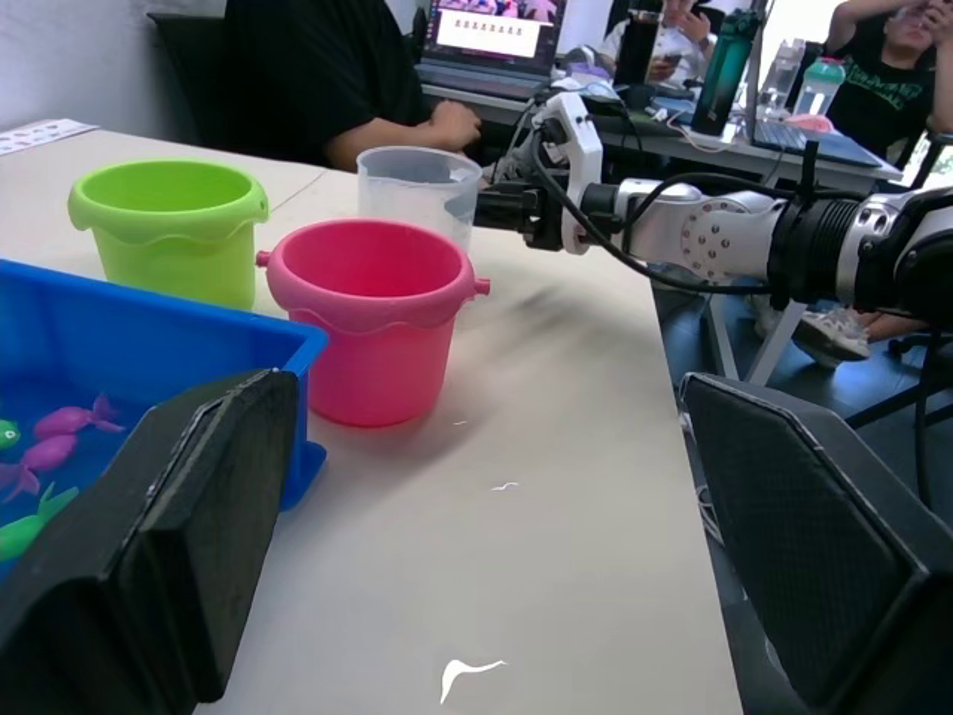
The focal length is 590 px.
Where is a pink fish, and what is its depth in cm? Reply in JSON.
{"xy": [67, 420], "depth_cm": 27.1}
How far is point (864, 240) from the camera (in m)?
0.31
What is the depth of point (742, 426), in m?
0.08
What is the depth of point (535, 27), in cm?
128.0
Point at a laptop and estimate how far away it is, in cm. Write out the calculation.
Position in the image: (492, 48)
Edges: (428, 30), (556, 53)
Apparent span = √((556 - 428)² + (53 - 30)²) = 130 px
Real span ≈ 31.0 cm
Distance from the camera = focal length × real span / apparent span = 590 × 31.0 / 130 = 140.7 cm
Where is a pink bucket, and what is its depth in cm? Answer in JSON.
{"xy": [381, 353], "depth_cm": 27.9}
